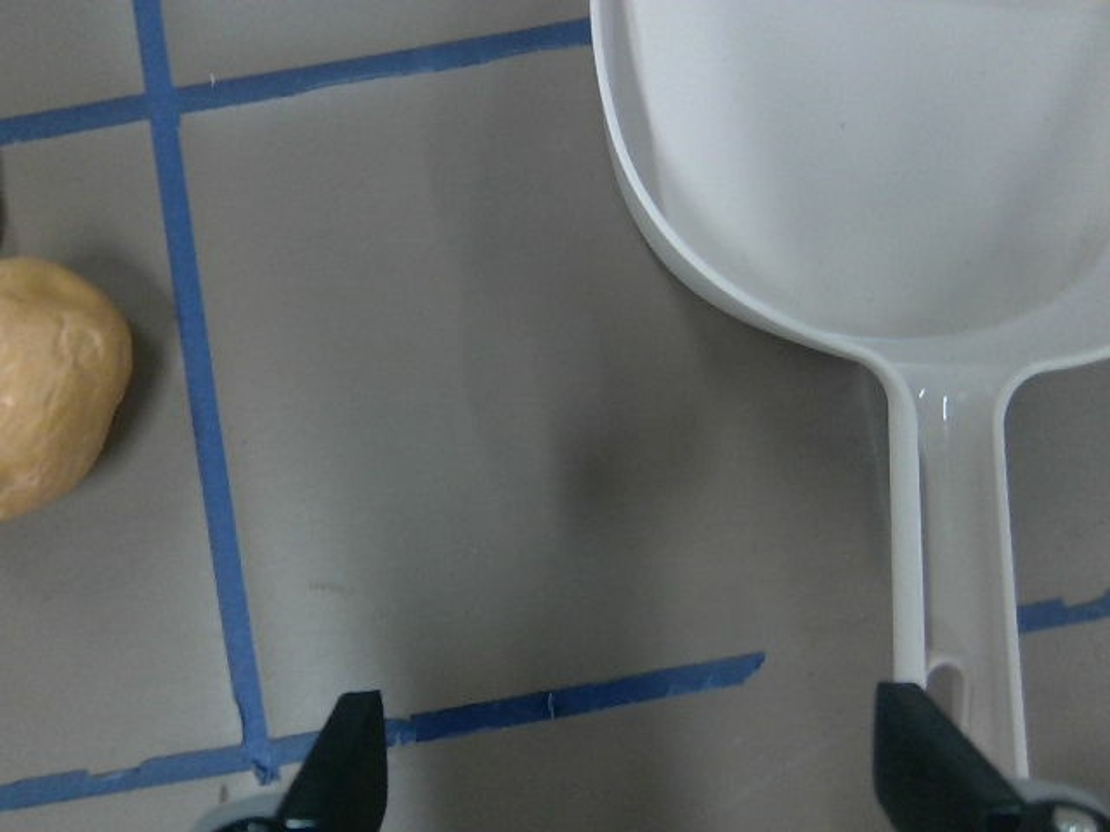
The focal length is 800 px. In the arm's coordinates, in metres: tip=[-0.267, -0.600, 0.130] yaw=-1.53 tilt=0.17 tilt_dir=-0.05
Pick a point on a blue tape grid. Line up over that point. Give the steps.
Blue tape grid: at (163, 103)
Spot straight below the gripper: (592, 599)
Offset right in the picture ≈ -0.154 m
Offset up in the picture ≈ 0.183 m
Picture right, in the arm's axes = (cos(yaw), sin(yaw)) = (cos(-1.53), sin(-1.53)) = (0.041, -0.999)
Picture up, in the arm's axes = (-sin(yaw), cos(yaw)) = (0.999, 0.041)
Move = offset right × picture right + offset up × picture up = -0.154 × (0.041, -0.999) + 0.183 × (0.999, 0.041) = (0.177, 0.161) m
Target = tip + move = (-0.267, -0.600) + (0.177, 0.161) = (-0.090, -0.439) m
Distance to move = √(0.177² + 0.161²) = 0.239 m
Lined up before moving (within 0.02 m)? 0.239 ≥ 0.02, so no
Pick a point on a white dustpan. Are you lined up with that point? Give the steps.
White dustpan: at (873, 177)
Spot straight below the gripper: (592, 599)
Offset right in the picture ≈ 0.105 m
Offset up in the picture ≈ 0.151 m
Picture right, in the arm's axes = (cos(yaw), sin(yaw)) = (cos(-1.53), sin(-1.53)) = (0.041, -0.999)
Picture up, in the arm's axes = (-sin(yaw), cos(yaw)) = (0.999, 0.041)
Move = offset right × picture right + offset up × picture up = 0.105 × (0.041, -0.999) + 0.151 × (0.999, 0.041) = (0.155, -0.099) m
Target = tip + move = (-0.267, -0.600) + (0.155, -0.099) = (-0.112, -0.699) m
Distance to move = √(0.155² + (-0.099)²) = 0.184 m
Lined up (within 0.02 m)? 0.184 ≥ 0.02, so no
